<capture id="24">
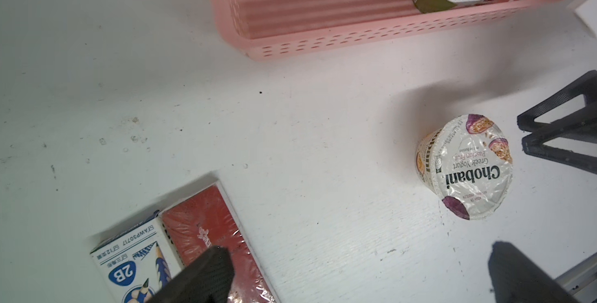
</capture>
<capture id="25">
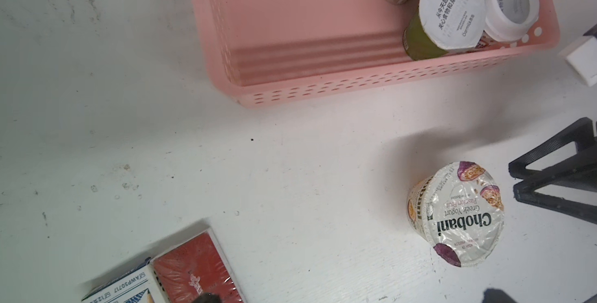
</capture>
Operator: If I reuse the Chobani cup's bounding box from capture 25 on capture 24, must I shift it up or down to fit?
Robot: up
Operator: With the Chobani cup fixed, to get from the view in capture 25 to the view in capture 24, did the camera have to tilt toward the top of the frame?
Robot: no
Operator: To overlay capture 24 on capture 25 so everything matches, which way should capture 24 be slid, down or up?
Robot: down
